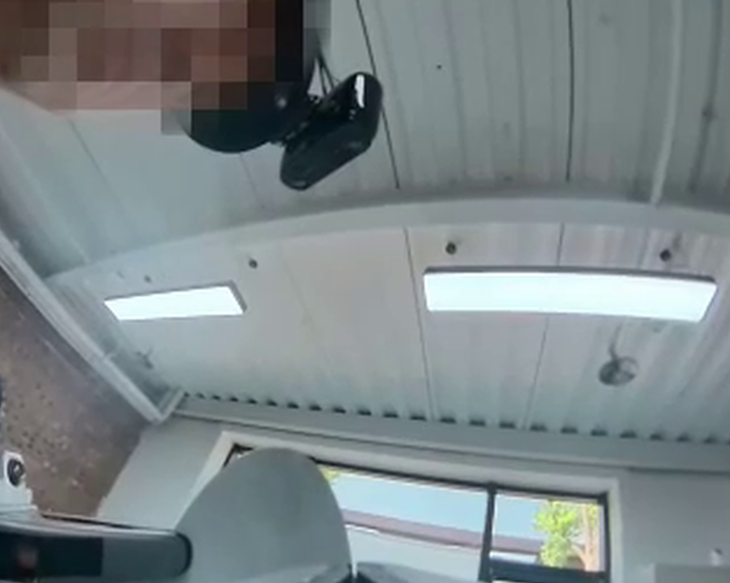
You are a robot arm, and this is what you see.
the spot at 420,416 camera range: 265 centimeters.
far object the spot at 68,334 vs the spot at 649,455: The spot at 68,334.
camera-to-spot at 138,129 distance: 174 centimeters.
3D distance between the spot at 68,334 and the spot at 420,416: 320 centimeters.
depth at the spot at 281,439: 300 centimeters.
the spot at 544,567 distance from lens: 183 centimeters.
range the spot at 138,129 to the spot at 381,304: 167 centimeters.
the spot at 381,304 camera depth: 207 centimeters.
